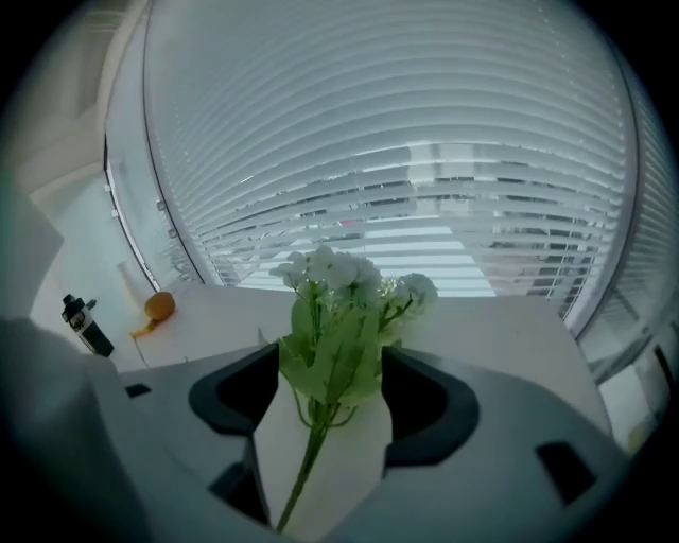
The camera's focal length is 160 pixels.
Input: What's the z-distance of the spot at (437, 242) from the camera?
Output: Close to 0.200m.
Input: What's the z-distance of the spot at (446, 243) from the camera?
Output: Close to 0.195m.
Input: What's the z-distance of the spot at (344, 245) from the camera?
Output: Close to 0.255m.
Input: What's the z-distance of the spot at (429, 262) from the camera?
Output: Close to 0.214m.
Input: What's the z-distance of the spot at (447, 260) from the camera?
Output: Close to 0.203m.
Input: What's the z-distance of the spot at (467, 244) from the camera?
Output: Close to 0.184m.
